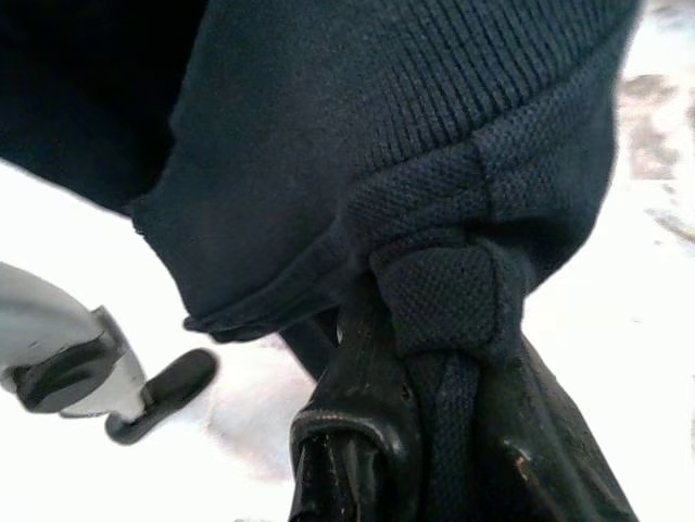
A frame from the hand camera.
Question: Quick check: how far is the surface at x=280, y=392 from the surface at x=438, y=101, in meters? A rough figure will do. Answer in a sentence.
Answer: A string stretched from the surface at x=280, y=392 to the surface at x=438, y=101 would measure 0.68 m.

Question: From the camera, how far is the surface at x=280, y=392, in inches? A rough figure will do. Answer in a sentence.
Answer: From the viewpoint of this photo, the surface at x=280, y=392 is 27 in away.

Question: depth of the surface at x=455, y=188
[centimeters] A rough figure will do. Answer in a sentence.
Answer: From the viewpoint of this photo, the surface at x=455, y=188 is 6 cm away.

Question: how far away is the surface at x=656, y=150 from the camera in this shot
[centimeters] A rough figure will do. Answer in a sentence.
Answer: The distance from the camera to the surface at x=656, y=150 is 92 cm.

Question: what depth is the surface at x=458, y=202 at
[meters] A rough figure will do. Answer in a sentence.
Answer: The distance from the camera to the surface at x=458, y=202 is 0.06 m.

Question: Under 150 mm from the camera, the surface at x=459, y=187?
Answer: yes

